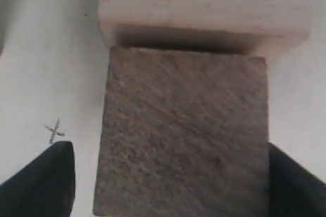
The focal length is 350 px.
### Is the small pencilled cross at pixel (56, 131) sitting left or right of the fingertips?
Left, judging by the image.

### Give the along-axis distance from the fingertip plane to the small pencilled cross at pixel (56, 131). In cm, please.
Something like 3.0 centimetres.

